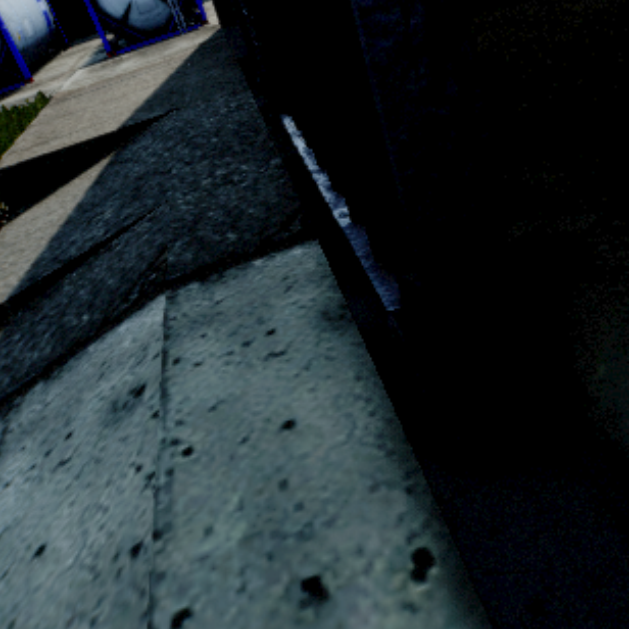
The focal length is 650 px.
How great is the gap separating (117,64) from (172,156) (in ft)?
25.1

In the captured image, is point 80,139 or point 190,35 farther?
point 190,35

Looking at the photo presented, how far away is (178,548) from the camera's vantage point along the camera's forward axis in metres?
2.05

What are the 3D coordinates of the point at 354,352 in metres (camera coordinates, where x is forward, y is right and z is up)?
(2.61, 0.16, -0.15)

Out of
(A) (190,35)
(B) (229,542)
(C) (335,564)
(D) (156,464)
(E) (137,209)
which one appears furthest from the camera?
(A) (190,35)

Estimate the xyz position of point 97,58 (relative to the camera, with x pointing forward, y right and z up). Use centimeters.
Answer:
(1870, -626, 741)

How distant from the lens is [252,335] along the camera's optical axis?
2932mm

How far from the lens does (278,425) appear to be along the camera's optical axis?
238 cm

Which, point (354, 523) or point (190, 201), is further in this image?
point (190, 201)

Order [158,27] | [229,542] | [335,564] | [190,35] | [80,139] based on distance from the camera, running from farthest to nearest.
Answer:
1. [158,27]
2. [190,35]
3. [80,139]
4. [229,542]
5. [335,564]

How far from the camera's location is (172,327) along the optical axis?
3.21 meters

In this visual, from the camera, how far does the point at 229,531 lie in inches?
80.4

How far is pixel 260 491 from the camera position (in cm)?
215

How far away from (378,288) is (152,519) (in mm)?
1249

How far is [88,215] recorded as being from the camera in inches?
224

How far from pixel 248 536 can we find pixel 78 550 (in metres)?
0.70

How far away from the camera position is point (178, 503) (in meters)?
2.21

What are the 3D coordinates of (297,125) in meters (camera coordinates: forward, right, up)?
(4.92, -0.13, 1.44)

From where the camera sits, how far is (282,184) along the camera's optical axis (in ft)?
14.4

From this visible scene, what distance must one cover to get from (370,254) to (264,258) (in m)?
0.75

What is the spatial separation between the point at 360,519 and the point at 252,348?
1101mm

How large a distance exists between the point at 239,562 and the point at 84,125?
7.39 metres

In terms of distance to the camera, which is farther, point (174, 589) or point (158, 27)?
point (158, 27)
